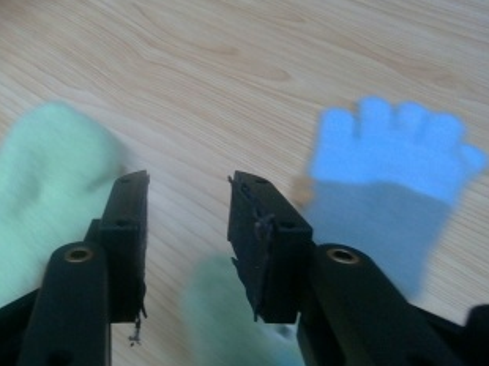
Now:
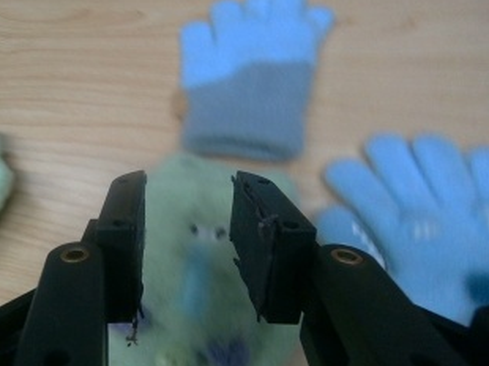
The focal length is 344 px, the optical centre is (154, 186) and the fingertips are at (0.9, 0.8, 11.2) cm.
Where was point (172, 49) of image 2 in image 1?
[308, 126]
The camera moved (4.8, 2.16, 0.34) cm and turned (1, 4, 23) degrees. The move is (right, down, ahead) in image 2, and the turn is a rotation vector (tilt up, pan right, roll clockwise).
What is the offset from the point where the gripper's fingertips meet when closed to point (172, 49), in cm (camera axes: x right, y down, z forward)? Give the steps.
Same point in image 1: (308, 126)
Lens distortion: small
With the camera's turn undone = (308, 126) rotated by (-1, -4, -23) degrees = (247, 84)
Shift in x = 247 − 172 = 75 px
Pixels from centre = 247 − 154 = 93 px
Depth = (focal length × move right − pixels from centre × move ahead) / shift = (344 × 4.8 − 93 × 0.34) / 75 = (1651.2 − 31.62) / 75 = 1619.58 / 75 = 21.6 cm
Right of the camera = (x − centre x) × depth / focal length = (172 − 154) × 21.6 / 344 = 1.1 cm
Down from the camera = (y − centre y) × depth / focal length = (49 − 186) × 21.6 / 344 = -8.6 cm
Offset = (right, down, depth) − fingertips = (1.1, -8.6, 21.6) − (0.9, 0.8, 11.2) = (0.2, -9.4, 10.4) cm
Would the fingertips close on that exact spot? no
